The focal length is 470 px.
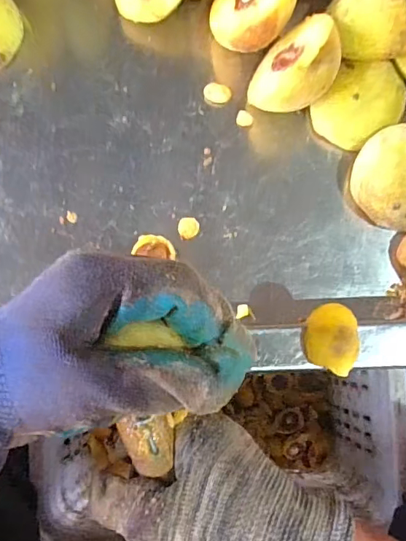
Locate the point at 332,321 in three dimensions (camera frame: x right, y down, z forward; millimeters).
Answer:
(70, 29, 254)

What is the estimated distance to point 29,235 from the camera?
0.331 m

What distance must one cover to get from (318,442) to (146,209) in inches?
16.75

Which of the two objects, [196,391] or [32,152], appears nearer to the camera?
[196,391]

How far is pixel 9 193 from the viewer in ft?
1.110

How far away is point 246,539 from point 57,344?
107 millimetres

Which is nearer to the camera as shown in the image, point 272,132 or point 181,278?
point 181,278

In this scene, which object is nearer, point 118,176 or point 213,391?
point 213,391

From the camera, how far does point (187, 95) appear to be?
0.351m

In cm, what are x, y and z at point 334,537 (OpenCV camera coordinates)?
(5.3, 10.8, 17.7)

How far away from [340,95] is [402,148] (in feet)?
0.179

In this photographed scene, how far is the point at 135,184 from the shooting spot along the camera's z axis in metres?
0.340

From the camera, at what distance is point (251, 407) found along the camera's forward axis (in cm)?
60.2

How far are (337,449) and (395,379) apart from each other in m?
0.202

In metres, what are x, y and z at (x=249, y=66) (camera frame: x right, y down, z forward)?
(0.032, -0.139, 0.357)

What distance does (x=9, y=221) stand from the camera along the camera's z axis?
0.334 metres

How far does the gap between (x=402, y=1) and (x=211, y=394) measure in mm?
275

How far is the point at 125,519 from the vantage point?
191 mm

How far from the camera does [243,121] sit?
1.135 ft

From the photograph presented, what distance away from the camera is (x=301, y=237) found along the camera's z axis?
1.088 ft

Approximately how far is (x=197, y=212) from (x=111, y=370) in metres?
0.185
